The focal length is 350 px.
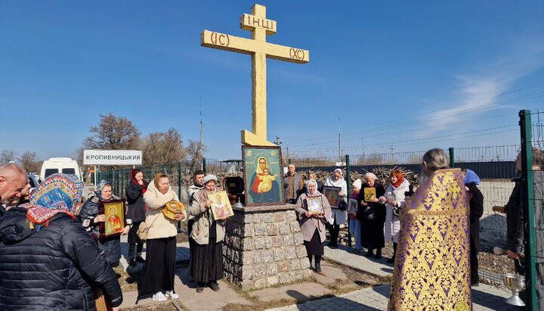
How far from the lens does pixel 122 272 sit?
6750 mm

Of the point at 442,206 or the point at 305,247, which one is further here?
the point at 305,247

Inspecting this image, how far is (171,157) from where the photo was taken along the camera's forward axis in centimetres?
3259

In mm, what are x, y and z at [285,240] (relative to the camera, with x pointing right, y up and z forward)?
(230, -1472, 6047)

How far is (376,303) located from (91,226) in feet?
14.2

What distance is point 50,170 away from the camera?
16.7 metres

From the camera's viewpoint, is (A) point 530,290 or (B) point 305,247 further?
(B) point 305,247

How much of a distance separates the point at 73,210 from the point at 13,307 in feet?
2.27

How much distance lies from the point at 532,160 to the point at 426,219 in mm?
2001

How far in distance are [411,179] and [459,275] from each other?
30.2ft

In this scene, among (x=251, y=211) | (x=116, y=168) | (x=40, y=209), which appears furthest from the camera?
(x=116, y=168)

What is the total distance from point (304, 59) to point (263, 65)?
0.92m

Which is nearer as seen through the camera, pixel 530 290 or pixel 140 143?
pixel 530 290

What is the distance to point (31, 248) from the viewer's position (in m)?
2.27

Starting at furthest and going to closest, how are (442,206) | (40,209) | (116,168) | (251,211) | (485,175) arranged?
(116,168)
(485,175)
(251,211)
(442,206)
(40,209)

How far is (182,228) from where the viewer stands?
11.6m

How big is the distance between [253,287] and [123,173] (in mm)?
14623

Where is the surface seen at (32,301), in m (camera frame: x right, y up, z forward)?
(-1.56, -0.95, 2.26)

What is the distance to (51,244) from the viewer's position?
2285 mm

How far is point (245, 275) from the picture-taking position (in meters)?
5.60

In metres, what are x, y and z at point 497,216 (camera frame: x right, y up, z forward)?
(6.32, -1.69, 9.74)

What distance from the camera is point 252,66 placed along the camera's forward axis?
6219mm

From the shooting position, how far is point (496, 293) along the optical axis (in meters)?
5.26
